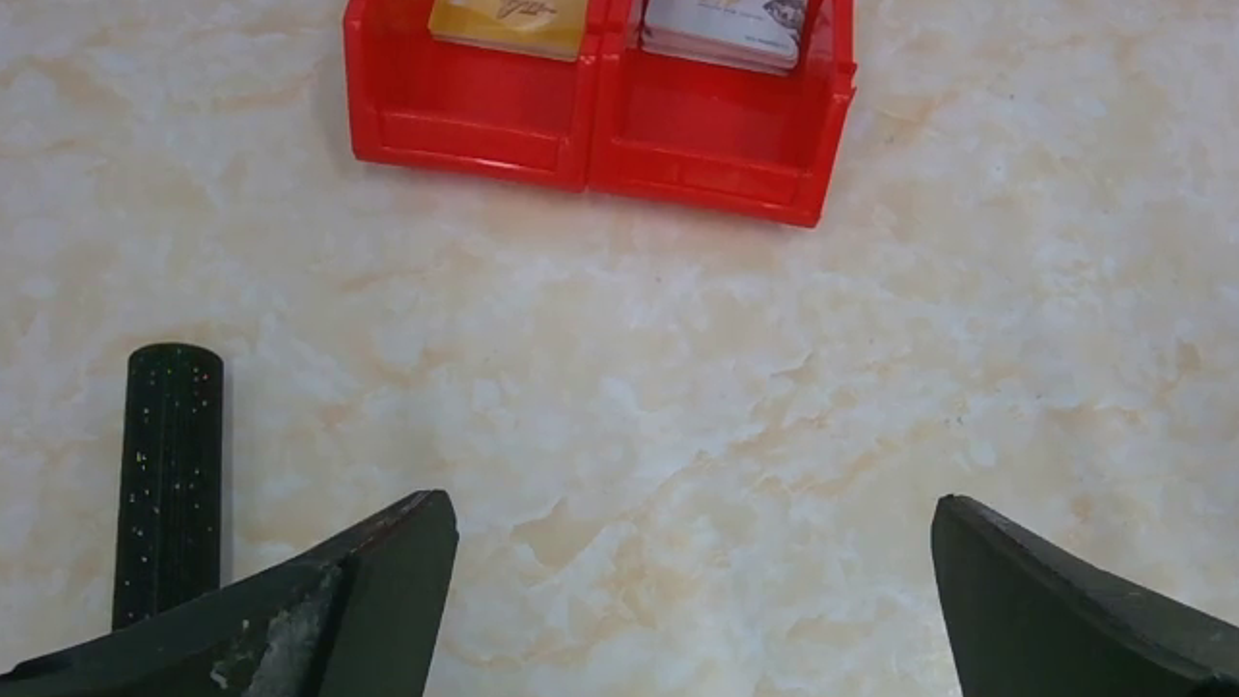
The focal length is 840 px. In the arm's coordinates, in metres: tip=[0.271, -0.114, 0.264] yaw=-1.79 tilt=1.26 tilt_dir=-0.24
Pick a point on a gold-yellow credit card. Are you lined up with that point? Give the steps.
Gold-yellow credit card: at (506, 8)
Where the gripper would land if lowered vertically: (647, 659)
Error right in the image ~ -0.093 m
Error up in the image ~ 0.361 m
Image right, in the arm's axes = (cos(yaw), sin(yaw)) = (cos(-1.79), sin(-1.79)) = (-0.217, -0.976)
Image up, in the arm's axes = (-sin(yaw), cos(yaw)) = (0.976, -0.217)
Move = error right * image right + error up * image up = -0.093 * (-0.217, -0.976) + 0.361 * (0.976, -0.217) = (0.373, 0.012) m
New position = tip + move = (0.271, -0.114) + (0.373, 0.012) = (0.644, -0.102) m
Distance to move = sqrt(0.373**2 + 0.012**2) = 0.373 m
Lined up (within 0.02 m)? 0.373 >= 0.02, so no
